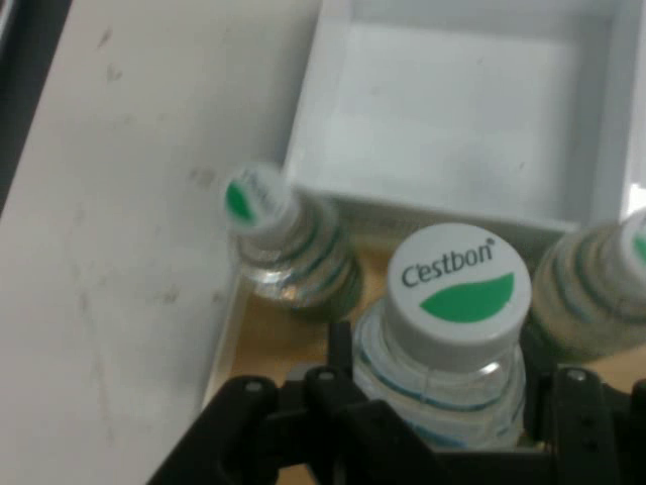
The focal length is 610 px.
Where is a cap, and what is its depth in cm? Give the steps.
Location: (260, 204)
Edges: (227, 183), (294, 225)
Apparent size = sqrt((294 - 227)^2 + (225 - 183)^2) = 79 px
True size: about 3.2 cm
Depth = focal length * true size / apparent size = 610 * 3.2 / 79 = 24.7 cm
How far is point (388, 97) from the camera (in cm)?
45.5
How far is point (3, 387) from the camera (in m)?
0.440
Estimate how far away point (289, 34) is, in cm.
48.1
